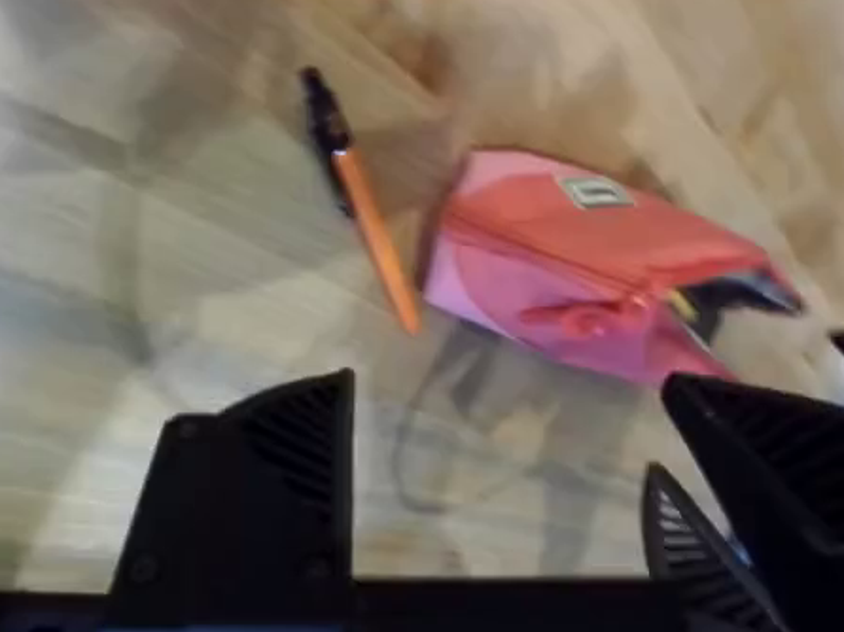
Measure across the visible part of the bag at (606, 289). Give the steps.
Physical size ≈ 9.6 cm
Opposite edges: (573, 366), (649, 195)
Size in the image = √((649 − 573)² + (366 − 195)²) = 187 px
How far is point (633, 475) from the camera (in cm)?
60.2
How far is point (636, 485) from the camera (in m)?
0.617
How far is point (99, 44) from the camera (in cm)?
21.6
